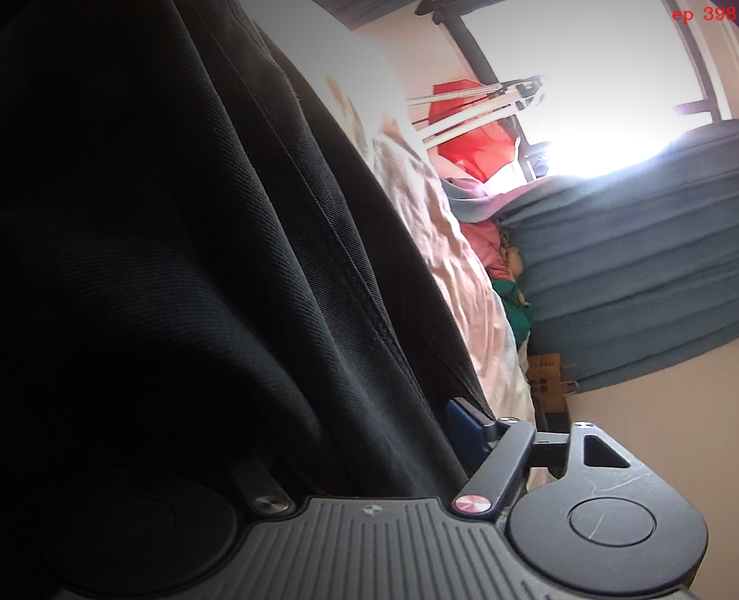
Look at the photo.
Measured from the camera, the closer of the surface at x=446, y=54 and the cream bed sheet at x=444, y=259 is the cream bed sheet at x=444, y=259.
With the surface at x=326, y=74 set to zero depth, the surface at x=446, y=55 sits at ninety-two centimetres.
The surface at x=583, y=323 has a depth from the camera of one hundred sixty-two centimetres.
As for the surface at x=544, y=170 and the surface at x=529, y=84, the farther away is the surface at x=544, y=170.
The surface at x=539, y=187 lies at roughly one hundred eighteen centimetres from the camera.
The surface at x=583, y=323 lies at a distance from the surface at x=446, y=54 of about one hundred fifty-two centimetres.
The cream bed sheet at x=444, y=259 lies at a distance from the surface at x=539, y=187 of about one hundred four centimetres.
